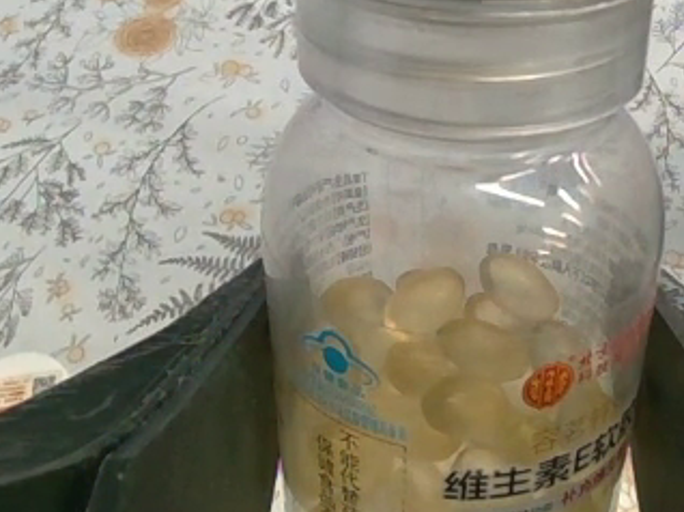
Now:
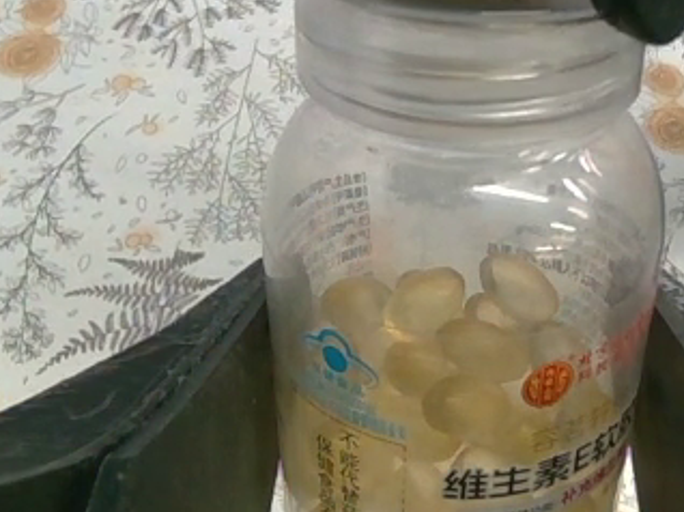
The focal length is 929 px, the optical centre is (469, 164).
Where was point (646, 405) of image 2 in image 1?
on the gripper
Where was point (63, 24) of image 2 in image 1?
[180, 10]
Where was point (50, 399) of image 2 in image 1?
on the gripper
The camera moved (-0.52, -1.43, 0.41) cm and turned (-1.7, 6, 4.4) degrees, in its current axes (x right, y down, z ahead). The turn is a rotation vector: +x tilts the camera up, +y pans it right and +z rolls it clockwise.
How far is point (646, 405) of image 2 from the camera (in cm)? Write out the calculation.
Match in image 1: it moves with the camera, so can't triangulate
Estimated depth ≈ 12.3 cm
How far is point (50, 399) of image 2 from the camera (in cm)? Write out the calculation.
Match in image 1: it moves with the camera, so can't triangulate
Estimated depth ≈ 8.8 cm
